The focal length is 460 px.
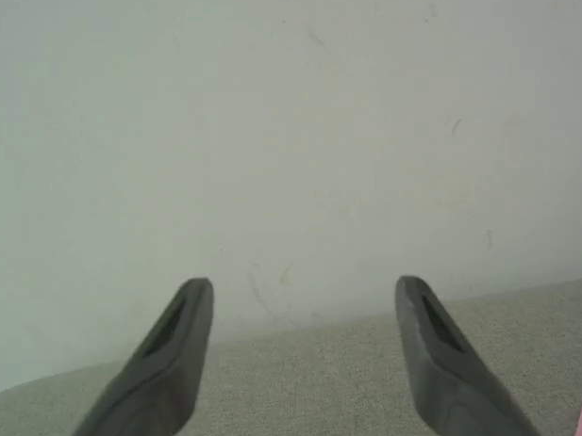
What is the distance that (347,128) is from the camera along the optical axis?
44.9 centimetres

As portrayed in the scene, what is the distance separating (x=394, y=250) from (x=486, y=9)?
253 mm

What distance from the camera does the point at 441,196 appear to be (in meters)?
0.474

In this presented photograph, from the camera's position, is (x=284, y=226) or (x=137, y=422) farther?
(x=284, y=226)

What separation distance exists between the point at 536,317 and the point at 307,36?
30.2 cm

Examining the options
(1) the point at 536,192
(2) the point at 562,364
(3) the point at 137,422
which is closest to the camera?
(3) the point at 137,422

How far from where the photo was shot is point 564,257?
49.3cm

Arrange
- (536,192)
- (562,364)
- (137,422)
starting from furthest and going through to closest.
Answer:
1. (536,192)
2. (562,364)
3. (137,422)

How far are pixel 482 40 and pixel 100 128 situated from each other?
1.211ft

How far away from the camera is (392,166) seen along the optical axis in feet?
1.519

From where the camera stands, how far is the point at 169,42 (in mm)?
427

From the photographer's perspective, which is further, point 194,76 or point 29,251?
point 29,251

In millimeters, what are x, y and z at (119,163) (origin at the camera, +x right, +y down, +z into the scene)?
(-173, -55, 480)

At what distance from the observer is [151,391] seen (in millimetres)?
74

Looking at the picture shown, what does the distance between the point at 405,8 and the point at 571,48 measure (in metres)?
0.156

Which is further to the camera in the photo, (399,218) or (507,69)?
(399,218)

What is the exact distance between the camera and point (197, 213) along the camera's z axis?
0.501 metres

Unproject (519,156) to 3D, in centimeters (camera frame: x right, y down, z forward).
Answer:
(22.8, -6.2, 45.0)

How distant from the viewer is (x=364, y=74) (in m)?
0.425

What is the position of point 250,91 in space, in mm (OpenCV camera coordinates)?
(-38, -119, 440)

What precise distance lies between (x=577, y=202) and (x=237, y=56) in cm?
37.7

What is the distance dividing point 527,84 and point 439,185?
0.126m

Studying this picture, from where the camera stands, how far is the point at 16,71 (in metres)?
0.445
